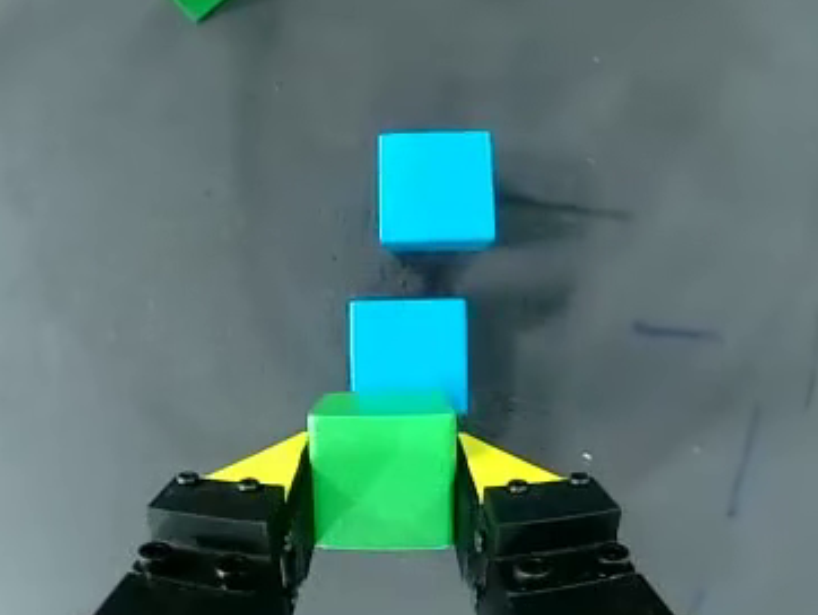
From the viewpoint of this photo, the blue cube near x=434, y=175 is 0.12 m away.
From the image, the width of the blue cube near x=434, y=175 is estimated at 0.03 m.
